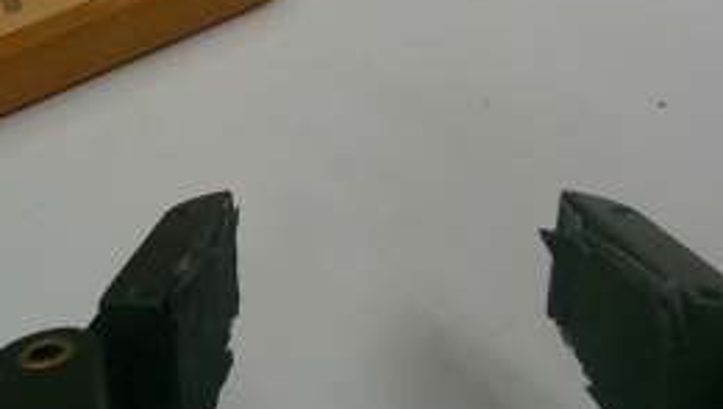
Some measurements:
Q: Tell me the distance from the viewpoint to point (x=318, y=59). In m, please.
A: 0.197
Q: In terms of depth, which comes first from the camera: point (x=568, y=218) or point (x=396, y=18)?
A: point (x=568, y=218)
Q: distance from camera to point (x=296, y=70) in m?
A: 0.195
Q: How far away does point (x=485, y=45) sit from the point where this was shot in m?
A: 0.196
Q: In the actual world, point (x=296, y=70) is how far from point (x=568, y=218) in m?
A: 0.123
